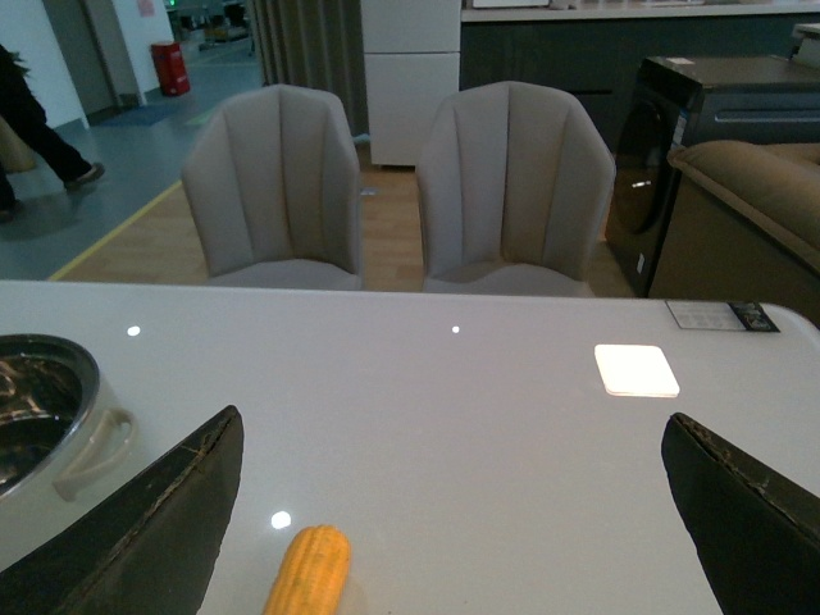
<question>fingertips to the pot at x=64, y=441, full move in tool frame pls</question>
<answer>26.0 centimeters to the left, 19.5 centimeters down and 19.5 centimeters forward, gripper frame.</answer>
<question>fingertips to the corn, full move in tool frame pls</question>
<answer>8.0 centimeters to the left, 28.3 centimeters down and 15.7 centimeters forward, gripper frame.</answer>
